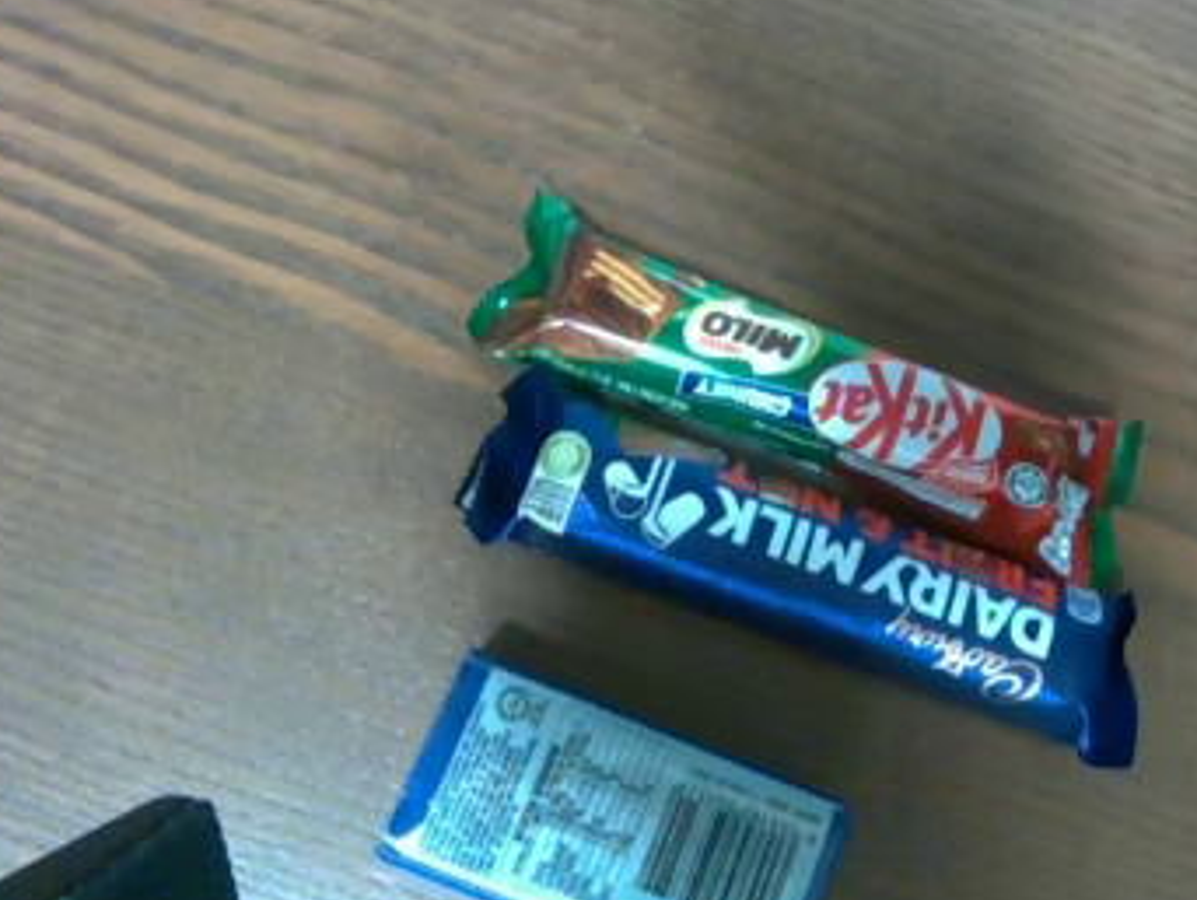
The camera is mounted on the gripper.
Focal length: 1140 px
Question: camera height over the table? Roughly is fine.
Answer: ~0.23 m.

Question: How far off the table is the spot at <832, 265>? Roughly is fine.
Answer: ~0.00 m.

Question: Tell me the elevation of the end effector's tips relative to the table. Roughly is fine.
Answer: ~0.13 m.

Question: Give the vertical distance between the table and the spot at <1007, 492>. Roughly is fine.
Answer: ~0.02 m.

